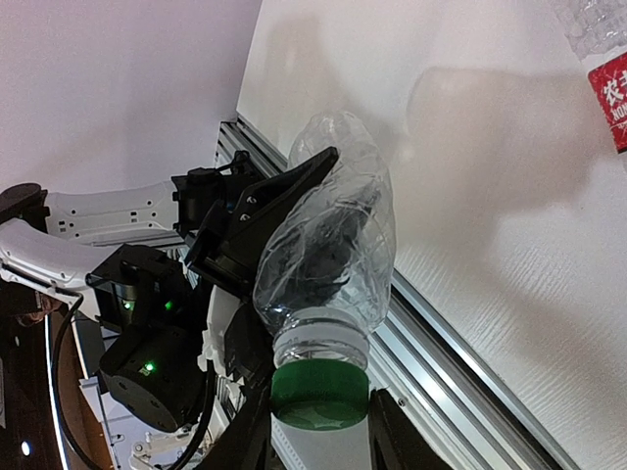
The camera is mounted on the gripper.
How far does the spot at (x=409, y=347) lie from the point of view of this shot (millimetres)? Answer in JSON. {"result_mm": 332}
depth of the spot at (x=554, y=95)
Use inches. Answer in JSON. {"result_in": 7.2}
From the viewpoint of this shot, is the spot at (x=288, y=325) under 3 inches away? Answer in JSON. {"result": false}
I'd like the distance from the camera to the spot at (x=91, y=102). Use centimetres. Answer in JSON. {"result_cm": 49.0}
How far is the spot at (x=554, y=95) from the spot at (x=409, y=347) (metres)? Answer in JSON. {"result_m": 0.275}
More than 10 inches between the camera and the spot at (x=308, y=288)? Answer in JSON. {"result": false}
